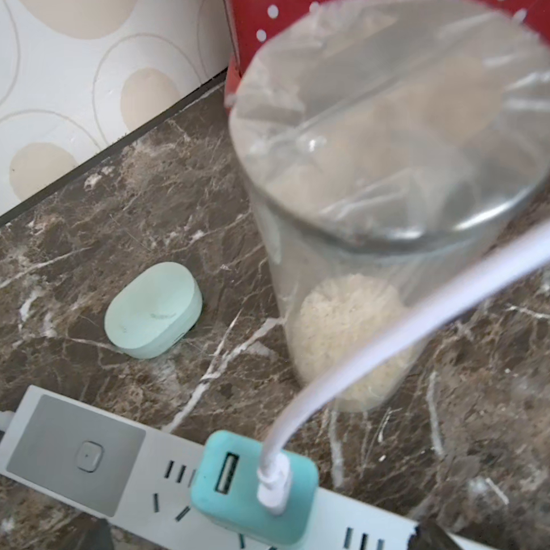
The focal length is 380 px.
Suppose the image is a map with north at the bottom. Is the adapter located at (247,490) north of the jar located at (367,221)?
yes
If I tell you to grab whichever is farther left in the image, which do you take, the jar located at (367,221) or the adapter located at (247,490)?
the adapter
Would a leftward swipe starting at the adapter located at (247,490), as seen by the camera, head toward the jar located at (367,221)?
no
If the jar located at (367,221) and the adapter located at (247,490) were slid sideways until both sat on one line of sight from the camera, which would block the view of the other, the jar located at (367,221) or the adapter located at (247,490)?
the jar
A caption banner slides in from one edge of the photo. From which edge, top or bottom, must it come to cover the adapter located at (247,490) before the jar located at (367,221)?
bottom
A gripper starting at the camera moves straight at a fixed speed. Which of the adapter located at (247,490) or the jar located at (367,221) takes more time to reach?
the adapter
